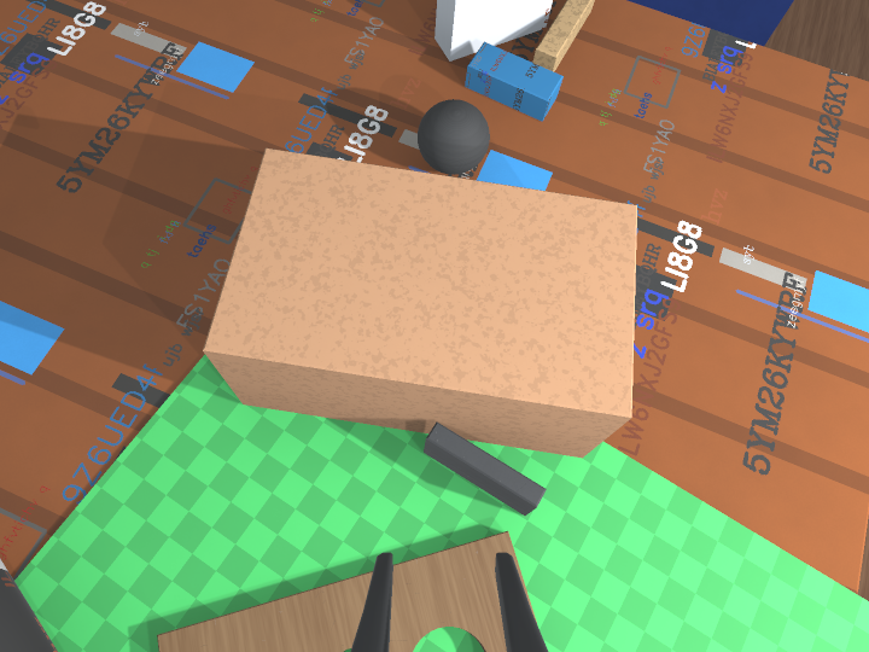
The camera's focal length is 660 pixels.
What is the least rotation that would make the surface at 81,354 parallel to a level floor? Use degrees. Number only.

0

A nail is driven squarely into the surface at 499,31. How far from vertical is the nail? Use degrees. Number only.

90

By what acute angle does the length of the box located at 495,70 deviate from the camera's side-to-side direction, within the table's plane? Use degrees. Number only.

28

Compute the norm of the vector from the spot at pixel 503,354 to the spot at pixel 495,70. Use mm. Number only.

207

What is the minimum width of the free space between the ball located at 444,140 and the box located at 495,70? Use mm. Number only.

33

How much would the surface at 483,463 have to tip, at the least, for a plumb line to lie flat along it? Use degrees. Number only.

89

